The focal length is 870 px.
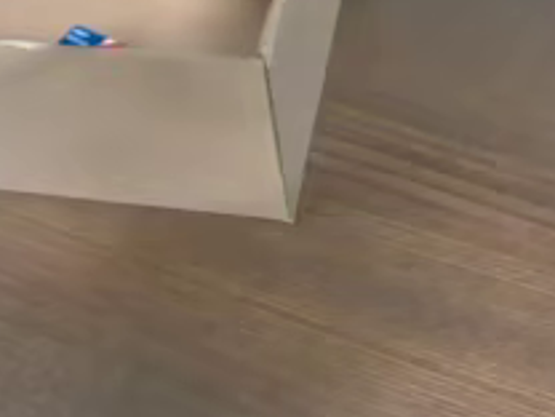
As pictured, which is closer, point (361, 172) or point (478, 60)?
point (361, 172)

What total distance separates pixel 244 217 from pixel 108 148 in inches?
2.49

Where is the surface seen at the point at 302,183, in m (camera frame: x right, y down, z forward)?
(0.012, -0.011, 0.373)

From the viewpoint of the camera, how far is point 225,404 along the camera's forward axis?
32.4 cm

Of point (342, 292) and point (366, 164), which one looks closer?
point (342, 292)

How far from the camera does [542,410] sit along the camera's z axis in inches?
12.21

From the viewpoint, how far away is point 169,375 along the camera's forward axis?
0.33 meters

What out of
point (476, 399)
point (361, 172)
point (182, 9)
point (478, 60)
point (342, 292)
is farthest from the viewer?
point (182, 9)

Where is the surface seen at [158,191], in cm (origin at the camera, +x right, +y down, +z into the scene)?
(-4.8, -0.8, 36.1)

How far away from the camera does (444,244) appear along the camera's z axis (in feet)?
1.15

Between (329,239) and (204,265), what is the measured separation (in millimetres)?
52

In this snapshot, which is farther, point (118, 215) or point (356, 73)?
point (356, 73)

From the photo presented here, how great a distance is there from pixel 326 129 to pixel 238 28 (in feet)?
0.26

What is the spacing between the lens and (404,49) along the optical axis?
409 mm

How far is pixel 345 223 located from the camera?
1.181 ft

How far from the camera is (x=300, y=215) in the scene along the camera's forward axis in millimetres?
365

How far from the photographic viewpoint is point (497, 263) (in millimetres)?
343

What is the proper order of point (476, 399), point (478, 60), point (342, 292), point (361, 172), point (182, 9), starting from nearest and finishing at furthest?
1. point (476, 399)
2. point (342, 292)
3. point (361, 172)
4. point (478, 60)
5. point (182, 9)

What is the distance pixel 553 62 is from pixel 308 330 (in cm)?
17.4

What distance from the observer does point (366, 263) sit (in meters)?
0.35

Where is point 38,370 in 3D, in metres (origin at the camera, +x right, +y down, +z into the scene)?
(-0.090, 0.061, 0.339)

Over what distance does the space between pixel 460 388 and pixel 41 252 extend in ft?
0.58

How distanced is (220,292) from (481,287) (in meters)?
0.10
